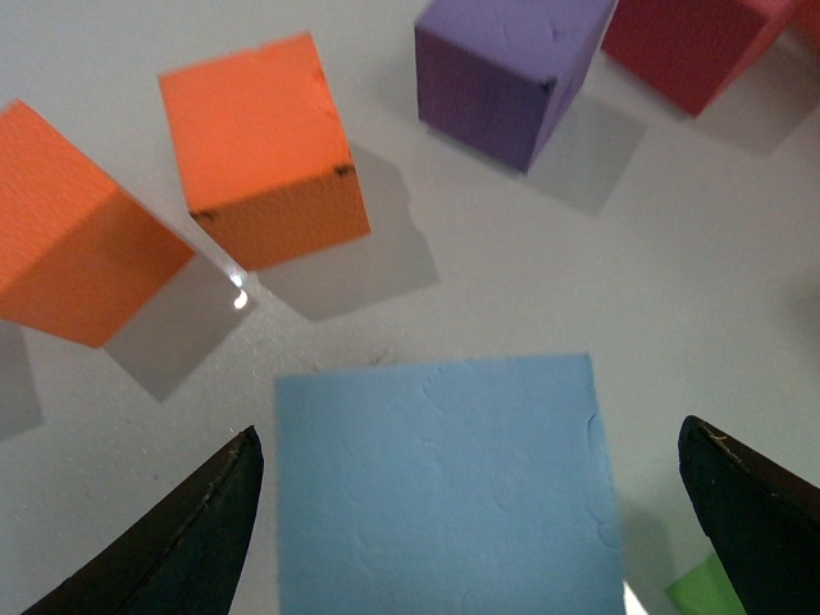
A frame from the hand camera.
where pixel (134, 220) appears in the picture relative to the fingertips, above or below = above
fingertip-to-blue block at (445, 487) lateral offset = left: 3mm
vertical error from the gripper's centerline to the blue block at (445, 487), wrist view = down: 1mm
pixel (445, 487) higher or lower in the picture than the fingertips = lower
